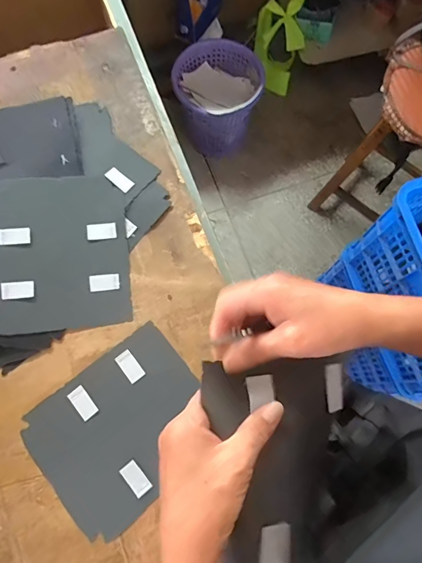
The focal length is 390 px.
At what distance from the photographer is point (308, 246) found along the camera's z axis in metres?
1.430

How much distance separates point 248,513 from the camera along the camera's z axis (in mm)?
275

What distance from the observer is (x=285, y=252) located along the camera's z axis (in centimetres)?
141.4

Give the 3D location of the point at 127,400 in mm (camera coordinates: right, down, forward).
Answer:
(-99, 142, 466)

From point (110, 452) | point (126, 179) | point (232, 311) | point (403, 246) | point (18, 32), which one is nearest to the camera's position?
point (232, 311)

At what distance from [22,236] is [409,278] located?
69.9 cm

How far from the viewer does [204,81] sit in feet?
4.549

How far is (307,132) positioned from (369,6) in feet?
1.695

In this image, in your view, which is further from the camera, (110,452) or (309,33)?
(309,33)

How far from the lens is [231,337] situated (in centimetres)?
28.4

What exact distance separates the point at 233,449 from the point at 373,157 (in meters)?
1.542

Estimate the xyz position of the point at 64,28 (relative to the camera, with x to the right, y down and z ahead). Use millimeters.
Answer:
(-383, -661, 1025)

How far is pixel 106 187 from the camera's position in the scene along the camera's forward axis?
1.733ft

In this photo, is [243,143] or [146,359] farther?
[243,143]

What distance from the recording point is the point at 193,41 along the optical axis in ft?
4.474

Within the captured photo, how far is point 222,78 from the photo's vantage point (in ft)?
4.561

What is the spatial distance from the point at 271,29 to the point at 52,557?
5.327 ft

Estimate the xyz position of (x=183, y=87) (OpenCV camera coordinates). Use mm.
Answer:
(-91, -628, 1271)

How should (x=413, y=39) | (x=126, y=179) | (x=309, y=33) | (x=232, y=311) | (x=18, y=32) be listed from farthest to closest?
(x=309, y=33), (x=18, y=32), (x=413, y=39), (x=126, y=179), (x=232, y=311)

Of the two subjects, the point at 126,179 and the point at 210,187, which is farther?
the point at 210,187

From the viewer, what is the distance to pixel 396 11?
1.430 metres

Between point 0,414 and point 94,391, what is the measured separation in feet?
0.367

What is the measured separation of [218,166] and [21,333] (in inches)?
46.10
